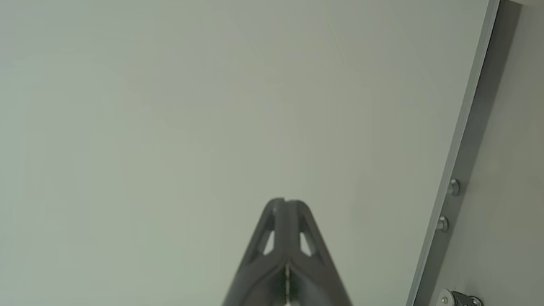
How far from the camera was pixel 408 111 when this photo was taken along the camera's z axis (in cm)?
66.8

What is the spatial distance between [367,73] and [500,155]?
308mm

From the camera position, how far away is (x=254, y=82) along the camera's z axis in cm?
62.7

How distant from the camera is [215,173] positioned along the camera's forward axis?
689mm

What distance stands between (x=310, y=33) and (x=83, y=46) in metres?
0.37

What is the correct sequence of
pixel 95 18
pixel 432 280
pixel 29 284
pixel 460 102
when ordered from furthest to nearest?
pixel 432 280
pixel 29 284
pixel 460 102
pixel 95 18

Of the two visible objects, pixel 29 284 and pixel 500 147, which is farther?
pixel 29 284

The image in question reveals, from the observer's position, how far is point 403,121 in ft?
2.21

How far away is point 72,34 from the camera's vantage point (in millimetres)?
574

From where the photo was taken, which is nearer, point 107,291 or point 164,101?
point 164,101

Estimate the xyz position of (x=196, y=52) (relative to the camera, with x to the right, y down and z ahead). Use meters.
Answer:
(-0.125, -0.165, 0.600)

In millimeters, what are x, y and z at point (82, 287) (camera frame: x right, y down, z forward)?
(-427, 304, 773)

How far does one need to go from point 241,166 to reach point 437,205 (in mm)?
433

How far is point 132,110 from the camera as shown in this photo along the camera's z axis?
2.061 feet

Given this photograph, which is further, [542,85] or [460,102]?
[460,102]

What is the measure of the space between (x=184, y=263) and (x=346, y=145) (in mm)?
435

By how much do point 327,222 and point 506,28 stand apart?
19.75 inches

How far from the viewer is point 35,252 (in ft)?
2.38

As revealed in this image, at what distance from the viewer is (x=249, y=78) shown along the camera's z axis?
62.4 centimetres

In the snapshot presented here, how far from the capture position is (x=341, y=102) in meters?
0.65

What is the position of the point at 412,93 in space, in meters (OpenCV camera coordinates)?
(0.257, -0.108, 0.653)

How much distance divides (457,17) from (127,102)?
0.58 metres

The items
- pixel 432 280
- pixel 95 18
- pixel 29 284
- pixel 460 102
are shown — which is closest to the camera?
pixel 95 18
